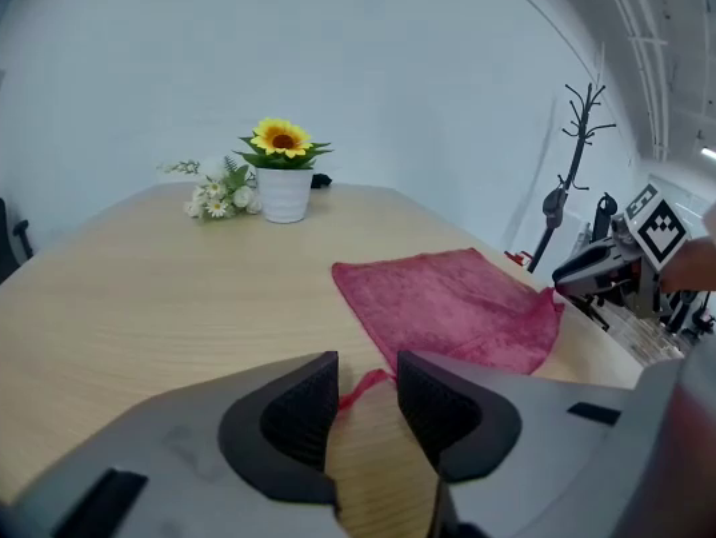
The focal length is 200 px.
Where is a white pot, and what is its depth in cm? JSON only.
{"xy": [286, 190], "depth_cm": 31.8}
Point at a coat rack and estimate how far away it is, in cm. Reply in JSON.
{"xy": [555, 220], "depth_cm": 101.8}
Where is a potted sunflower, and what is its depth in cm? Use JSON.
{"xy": [282, 156], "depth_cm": 27.8}
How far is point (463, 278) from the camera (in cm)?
27.0
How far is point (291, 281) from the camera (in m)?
0.214
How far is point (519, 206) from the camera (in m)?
1.223
